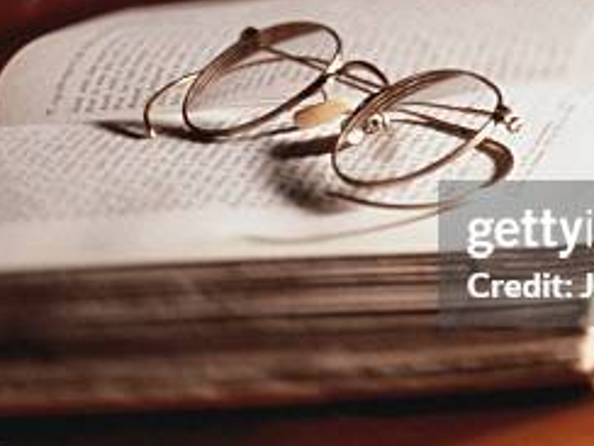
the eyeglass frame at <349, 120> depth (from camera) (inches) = 28.4
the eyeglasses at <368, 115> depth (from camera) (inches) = 28.5
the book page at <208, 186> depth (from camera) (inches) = 27.7
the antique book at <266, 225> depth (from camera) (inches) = 26.8
